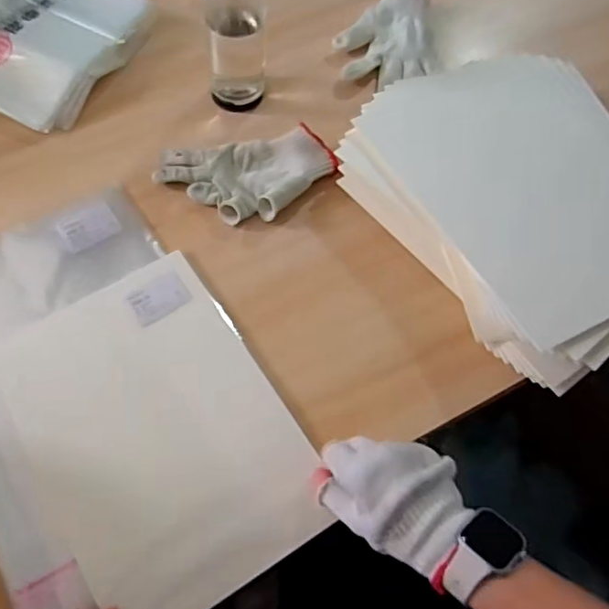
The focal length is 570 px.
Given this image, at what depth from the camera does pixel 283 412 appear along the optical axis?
506 mm

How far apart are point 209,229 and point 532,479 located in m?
0.71

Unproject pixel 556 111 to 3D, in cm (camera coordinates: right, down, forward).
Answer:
(25.2, -19.8, 61.7)

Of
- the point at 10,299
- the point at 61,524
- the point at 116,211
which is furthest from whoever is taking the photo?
the point at 116,211

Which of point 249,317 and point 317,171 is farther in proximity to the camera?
point 317,171

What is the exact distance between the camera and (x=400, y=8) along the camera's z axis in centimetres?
73.8

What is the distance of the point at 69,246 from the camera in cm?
55.2

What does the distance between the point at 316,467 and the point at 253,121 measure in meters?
0.41

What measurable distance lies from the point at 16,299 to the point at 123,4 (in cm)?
42.7

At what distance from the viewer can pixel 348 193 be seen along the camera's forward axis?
2.024ft

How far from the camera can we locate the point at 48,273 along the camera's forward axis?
53.5 centimetres

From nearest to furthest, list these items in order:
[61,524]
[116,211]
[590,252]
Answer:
[61,524]
[116,211]
[590,252]

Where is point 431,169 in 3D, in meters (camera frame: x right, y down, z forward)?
(0.142, -0.157, 0.682)

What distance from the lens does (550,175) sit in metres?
0.65

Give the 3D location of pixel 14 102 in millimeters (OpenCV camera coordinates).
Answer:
(-344, -238, 627)

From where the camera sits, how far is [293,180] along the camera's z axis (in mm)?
589

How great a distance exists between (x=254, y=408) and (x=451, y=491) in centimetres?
17.1

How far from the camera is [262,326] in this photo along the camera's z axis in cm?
54.5

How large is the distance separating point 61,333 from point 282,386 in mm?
212

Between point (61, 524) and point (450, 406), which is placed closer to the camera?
point (61, 524)

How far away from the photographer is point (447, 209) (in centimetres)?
70.4

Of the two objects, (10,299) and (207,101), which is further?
(207,101)

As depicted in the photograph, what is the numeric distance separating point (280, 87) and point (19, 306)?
396 mm
